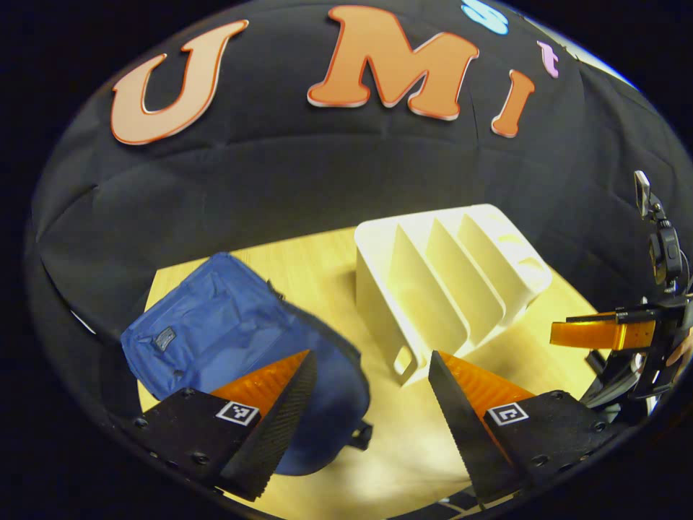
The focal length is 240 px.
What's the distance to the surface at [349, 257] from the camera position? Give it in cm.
approx. 57.6 cm
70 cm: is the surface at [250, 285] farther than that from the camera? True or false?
false
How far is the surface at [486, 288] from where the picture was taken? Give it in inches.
approx. 12.7 in
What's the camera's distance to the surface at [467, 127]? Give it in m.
approx. 0.460 m
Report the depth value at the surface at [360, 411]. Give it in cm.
approx. 26.0 cm
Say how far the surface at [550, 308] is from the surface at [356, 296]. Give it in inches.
approx. 20.1 in
